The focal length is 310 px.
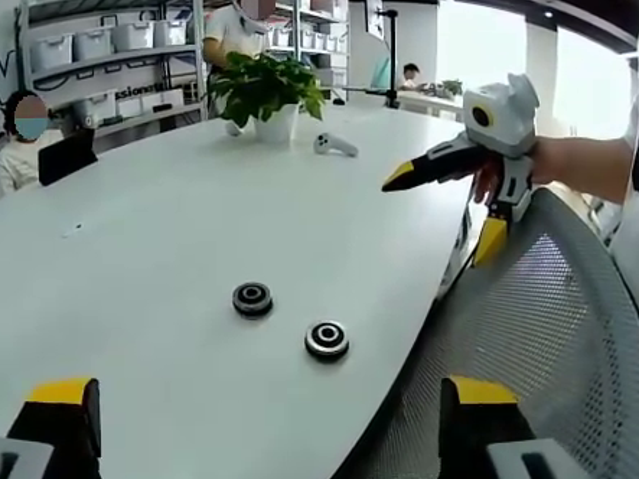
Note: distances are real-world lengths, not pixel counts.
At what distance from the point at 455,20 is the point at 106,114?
16.665 ft

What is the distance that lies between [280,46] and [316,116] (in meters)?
2.976

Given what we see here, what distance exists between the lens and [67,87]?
1608 mm

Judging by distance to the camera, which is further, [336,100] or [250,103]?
[336,100]

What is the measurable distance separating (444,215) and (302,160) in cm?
40.6

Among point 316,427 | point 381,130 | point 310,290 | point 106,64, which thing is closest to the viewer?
point 316,427

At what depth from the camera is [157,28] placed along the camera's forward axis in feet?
5.527

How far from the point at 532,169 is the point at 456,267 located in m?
0.212

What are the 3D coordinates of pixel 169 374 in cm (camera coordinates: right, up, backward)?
(-14.1, -13.0, -24.6)

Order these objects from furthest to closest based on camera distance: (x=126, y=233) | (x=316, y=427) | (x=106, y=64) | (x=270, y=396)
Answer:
(x=106, y=64) > (x=126, y=233) > (x=270, y=396) > (x=316, y=427)

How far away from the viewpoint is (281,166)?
746 mm

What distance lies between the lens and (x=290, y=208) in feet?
1.786

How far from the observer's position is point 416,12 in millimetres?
3962

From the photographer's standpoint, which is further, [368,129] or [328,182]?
[368,129]

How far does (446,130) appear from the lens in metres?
1.321

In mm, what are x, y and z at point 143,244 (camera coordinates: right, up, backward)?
(-282, -7, -435)

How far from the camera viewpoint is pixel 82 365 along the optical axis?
232 mm

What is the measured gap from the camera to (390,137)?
1061mm

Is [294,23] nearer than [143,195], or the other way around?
[143,195]

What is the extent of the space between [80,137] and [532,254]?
1.153 meters

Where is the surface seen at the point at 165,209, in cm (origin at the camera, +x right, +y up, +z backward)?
(-29.8, 5.9, -53.8)

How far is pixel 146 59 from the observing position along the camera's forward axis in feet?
7.005

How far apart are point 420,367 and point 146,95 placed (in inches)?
107.32
